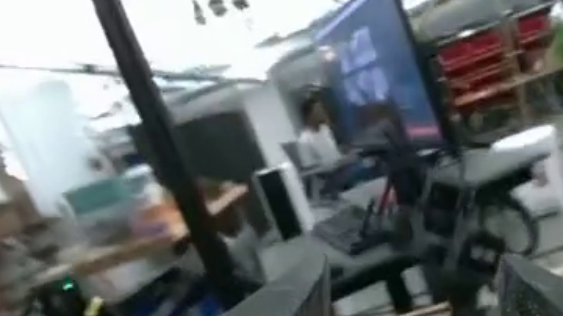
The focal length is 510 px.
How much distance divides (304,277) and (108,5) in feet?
2.540

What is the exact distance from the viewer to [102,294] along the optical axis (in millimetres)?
1253

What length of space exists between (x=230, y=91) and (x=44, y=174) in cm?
170.1

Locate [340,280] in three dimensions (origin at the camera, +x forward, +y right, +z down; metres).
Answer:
(1.155, 0.138, 0.286)

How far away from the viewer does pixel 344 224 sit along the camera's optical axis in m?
1.562

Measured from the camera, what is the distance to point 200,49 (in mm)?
4859

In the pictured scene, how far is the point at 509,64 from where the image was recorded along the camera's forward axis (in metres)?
4.500

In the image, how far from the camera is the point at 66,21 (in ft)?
15.476

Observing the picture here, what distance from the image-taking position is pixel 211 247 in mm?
824

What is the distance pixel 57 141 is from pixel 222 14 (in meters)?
1.797

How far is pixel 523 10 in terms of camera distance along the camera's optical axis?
4411 millimetres

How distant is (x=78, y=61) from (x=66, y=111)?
18.13 inches

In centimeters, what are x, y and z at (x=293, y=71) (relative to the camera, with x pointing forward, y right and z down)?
(482.5, 13.2, -80.7)

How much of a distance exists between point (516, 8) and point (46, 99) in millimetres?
4201

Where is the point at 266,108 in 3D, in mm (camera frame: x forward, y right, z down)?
(4780, -113, -449)

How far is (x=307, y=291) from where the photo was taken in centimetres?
8.4

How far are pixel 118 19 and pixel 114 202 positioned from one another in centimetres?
296.6

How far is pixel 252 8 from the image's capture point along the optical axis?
4794 mm
